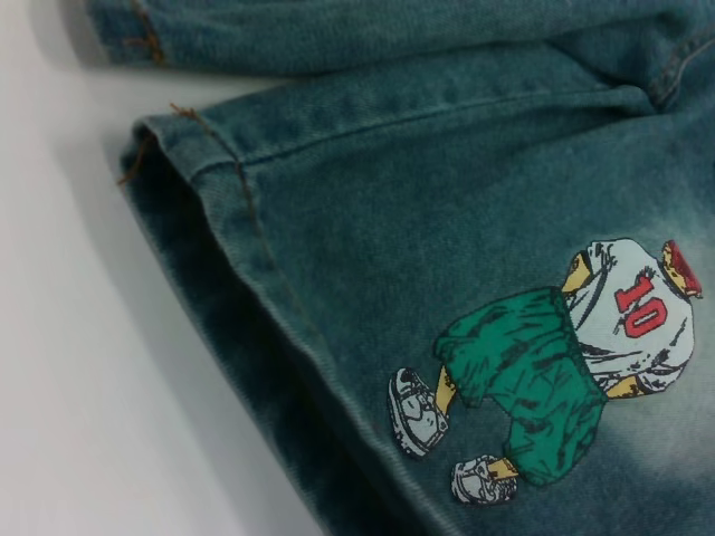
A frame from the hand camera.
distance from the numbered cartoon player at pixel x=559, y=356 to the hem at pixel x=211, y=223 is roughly 13.2 cm
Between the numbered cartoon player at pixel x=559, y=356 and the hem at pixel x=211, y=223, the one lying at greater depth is the numbered cartoon player.
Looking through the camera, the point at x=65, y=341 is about 16.5 cm away.
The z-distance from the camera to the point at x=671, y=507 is 24.6 cm.
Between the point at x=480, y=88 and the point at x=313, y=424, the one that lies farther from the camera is the point at x=480, y=88.
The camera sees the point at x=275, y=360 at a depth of 18.8 cm.
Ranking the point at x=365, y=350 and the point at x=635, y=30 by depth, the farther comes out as the point at x=635, y=30.
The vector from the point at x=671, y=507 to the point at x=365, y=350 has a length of 13.3 cm.
